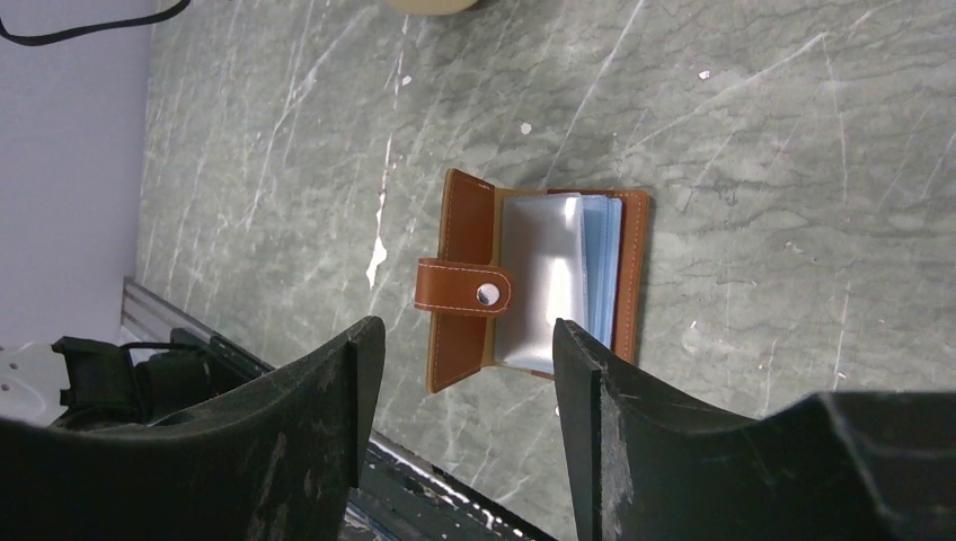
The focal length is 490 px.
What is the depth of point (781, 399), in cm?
20.5
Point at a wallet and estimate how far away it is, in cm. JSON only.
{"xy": [539, 259], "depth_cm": 26.0}
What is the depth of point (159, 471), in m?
0.048
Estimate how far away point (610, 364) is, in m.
0.100
